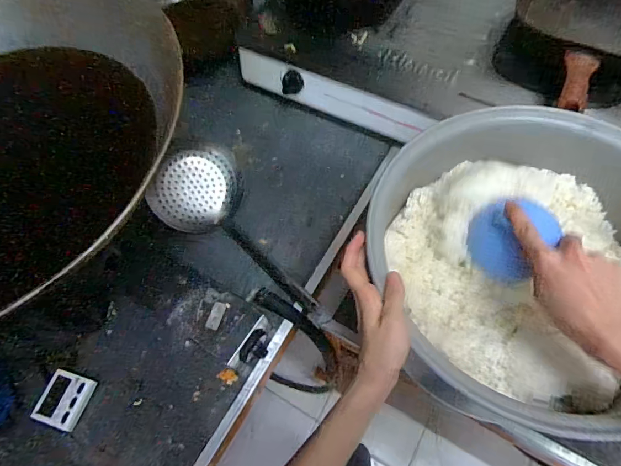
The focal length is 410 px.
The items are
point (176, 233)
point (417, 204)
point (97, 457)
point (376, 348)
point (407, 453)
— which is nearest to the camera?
point (376, 348)

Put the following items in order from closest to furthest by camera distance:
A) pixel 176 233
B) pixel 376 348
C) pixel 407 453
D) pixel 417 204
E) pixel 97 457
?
pixel 376 348 < pixel 417 204 < pixel 97 457 < pixel 176 233 < pixel 407 453

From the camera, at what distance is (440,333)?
43.0cm

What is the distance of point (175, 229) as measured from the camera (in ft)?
2.323

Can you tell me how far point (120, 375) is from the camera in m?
0.623

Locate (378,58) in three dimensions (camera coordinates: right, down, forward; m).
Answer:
(0.122, -0.314, 0.731)

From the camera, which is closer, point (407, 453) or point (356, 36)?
point (356, 36)

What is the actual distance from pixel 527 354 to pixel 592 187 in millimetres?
254

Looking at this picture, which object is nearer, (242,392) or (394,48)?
(242,392)

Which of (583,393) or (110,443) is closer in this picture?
(583,393)

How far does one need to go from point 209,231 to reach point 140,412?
11.86 inches

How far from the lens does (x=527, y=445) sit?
57.2cm

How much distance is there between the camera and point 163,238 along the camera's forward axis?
2.290 ft

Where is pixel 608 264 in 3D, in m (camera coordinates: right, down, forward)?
(0.257, 0.027, 0.348)

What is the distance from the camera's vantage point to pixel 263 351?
0.612m

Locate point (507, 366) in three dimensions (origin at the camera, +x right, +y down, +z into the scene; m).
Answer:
(0.200, 0.135, 0.411)

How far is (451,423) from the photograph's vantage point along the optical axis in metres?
1.225

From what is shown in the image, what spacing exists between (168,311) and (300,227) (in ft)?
0.842

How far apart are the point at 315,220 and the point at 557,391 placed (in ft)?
1.446

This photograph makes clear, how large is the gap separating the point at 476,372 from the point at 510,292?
4.24 inches

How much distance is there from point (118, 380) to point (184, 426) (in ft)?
0.416

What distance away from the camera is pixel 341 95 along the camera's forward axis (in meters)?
0.769

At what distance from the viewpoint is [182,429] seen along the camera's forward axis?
58.8cm
